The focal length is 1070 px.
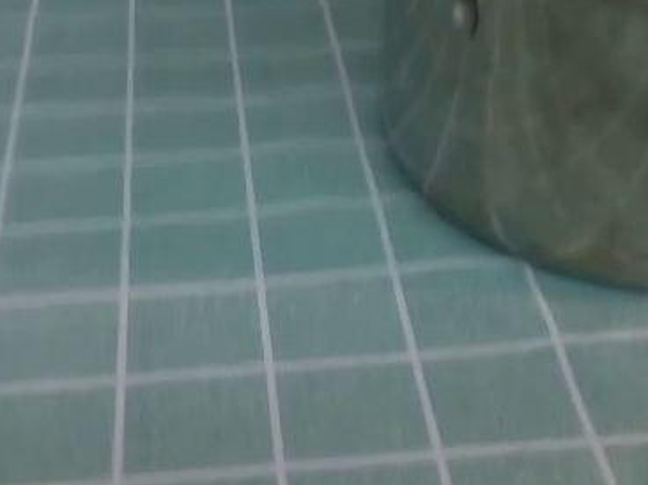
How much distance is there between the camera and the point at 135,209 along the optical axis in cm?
42.9

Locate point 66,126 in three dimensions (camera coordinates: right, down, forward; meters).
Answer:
(-0.114, -0.052, 0.472)

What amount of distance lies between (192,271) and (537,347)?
0.424ft

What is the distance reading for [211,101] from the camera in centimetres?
48.7

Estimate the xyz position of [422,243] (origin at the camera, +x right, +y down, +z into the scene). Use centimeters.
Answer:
(3.8, 0.0, 41.4)

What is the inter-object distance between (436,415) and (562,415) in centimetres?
4.1

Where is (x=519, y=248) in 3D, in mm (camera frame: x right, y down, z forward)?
(73, 2, 399)

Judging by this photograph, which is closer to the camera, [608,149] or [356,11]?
[608,149]

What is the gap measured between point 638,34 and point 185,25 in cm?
28.1

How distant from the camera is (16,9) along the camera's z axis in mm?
550

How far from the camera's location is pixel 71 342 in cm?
37.4

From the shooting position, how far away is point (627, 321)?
384mm

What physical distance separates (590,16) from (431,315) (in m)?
0.122

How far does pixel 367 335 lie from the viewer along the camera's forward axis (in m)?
0.378

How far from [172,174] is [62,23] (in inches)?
5.66

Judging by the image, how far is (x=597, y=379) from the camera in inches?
14.31

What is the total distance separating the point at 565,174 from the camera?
0.366 meters

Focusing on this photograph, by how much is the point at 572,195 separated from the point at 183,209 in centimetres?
15.4

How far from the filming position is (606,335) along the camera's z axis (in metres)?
0.379

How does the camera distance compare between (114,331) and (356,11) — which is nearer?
(114,331)
